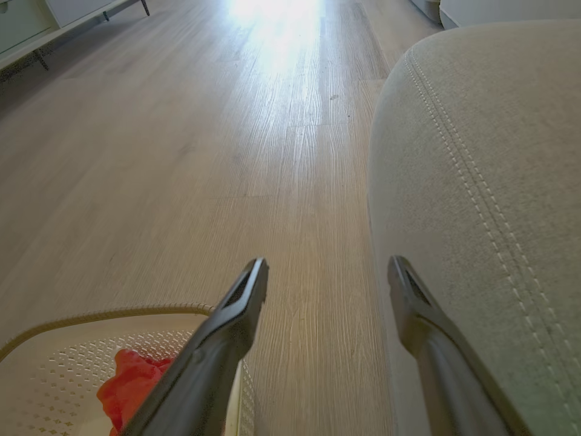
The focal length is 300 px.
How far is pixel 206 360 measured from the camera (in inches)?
2.78

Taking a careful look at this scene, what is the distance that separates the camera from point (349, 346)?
0.436 meters

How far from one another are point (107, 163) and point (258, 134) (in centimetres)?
42.5

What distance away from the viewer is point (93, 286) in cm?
59.1

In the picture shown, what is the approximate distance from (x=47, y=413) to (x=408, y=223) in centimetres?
47.7

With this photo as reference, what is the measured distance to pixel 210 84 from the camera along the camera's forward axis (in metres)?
1.191

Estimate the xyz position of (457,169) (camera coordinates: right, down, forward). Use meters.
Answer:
(0.107, -0.031, 0.182)

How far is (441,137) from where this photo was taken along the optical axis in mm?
210

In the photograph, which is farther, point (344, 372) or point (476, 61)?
point (344, 372)

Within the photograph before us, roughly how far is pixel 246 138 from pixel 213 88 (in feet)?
1.376

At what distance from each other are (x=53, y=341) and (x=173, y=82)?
1147 millimetres

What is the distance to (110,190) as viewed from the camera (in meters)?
0.798

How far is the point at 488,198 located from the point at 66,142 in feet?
3.993

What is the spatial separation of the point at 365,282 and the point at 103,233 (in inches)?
22.16

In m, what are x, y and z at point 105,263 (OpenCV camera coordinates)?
(-0.358, 0.089, 0.626)

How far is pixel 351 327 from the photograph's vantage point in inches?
17.90

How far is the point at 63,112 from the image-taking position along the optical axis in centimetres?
120.1

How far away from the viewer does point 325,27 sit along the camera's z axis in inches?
59.70

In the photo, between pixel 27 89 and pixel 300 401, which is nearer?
pixel 300 401

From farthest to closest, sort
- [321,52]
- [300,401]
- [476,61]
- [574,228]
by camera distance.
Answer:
[321,52] → [300,401] → [476,61] → [574,228]

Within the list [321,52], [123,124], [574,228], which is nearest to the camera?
[574,228]

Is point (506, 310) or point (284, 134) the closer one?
point (506, 310)

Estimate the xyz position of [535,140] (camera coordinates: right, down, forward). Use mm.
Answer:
(142, -45, 158)
